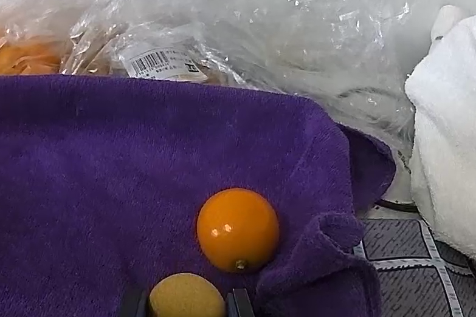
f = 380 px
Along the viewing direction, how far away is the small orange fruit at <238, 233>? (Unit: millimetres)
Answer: around 140 millimetres
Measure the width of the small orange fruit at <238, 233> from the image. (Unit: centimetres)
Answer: around 3.2 centimetres
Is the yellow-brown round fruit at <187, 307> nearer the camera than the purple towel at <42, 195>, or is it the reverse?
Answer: the yellow-brown round fruit
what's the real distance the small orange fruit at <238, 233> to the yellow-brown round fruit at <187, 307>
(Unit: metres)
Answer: around 0.041 metres
